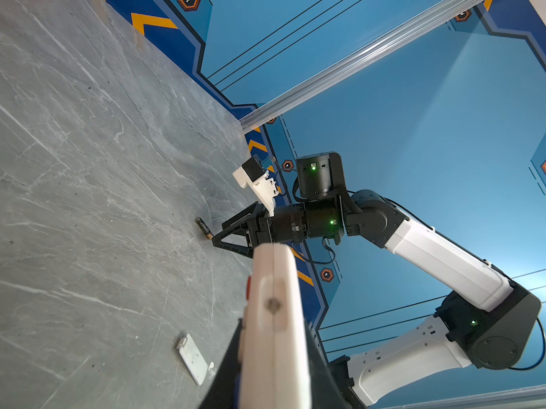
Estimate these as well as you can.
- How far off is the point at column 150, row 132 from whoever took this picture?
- Roughly 37.9 centimetres
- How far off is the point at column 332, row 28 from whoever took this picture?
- Roughly 65.3 centimetres
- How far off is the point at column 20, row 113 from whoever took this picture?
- Roughly 21.6 centimetres
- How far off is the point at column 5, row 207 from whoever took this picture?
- Roughly 18.5 centimetres
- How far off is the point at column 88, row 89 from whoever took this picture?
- Roughly 29.6 centimetres
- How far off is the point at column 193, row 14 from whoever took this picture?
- Roughly 48.9 centimetres
